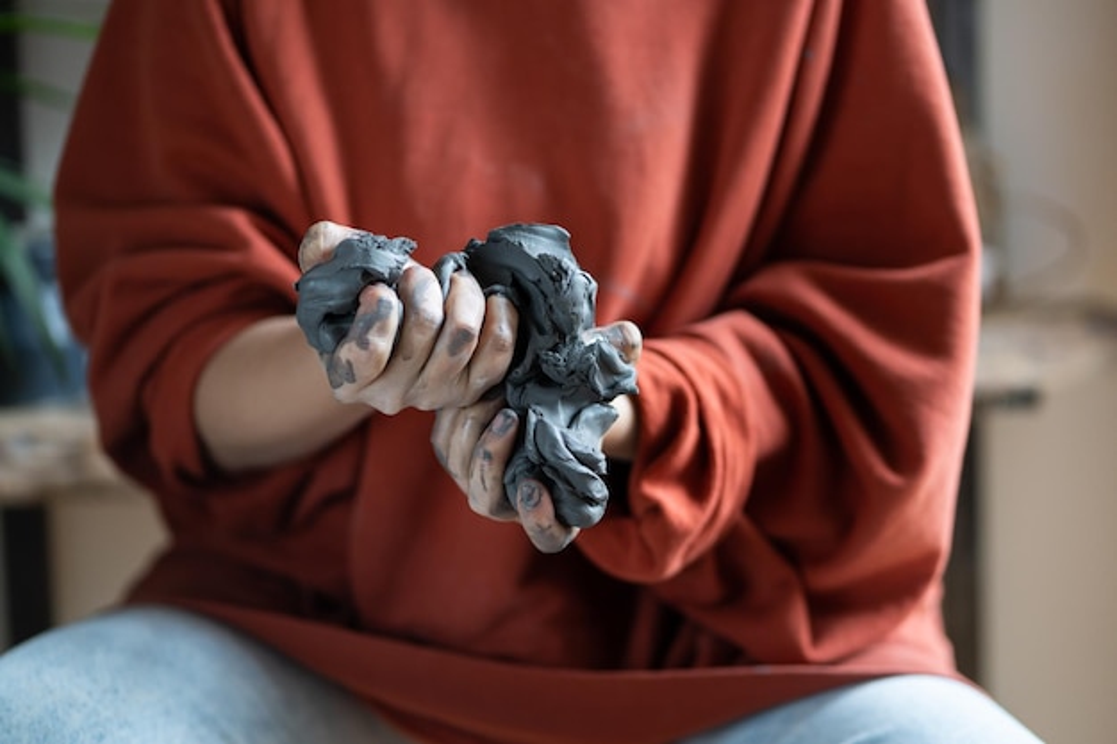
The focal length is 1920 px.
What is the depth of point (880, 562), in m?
1.031
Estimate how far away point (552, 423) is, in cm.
83.2
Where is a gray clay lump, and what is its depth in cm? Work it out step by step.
Position in the image: (539, 363)
Endpoints: (361, 238), (607, 427)
Size in pixels = sqrt((607 - 361)**2 + (427 - 238)**2) = 310 px
Physical size ~ 13.5 cm
Distance = focal length * physical size / size in pixels = 1920 * 13.5 / 310 = 83.6 cm
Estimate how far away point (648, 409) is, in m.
0.949
